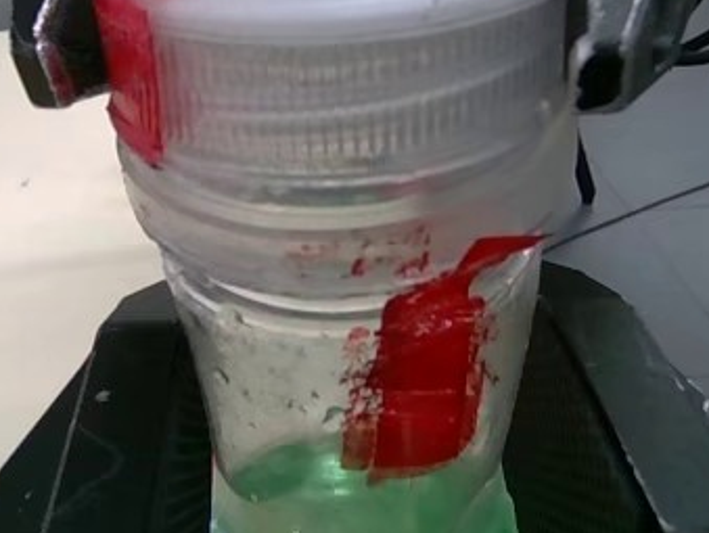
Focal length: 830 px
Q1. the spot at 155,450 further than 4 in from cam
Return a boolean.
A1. false

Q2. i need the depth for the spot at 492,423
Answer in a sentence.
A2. I'd say 2.9 in.

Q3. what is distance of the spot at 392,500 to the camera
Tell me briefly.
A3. Roughly 3.1 in.

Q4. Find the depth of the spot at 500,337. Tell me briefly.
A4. Maybe 2.6 in.

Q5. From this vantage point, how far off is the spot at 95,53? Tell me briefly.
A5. Roughly 2.5 in.

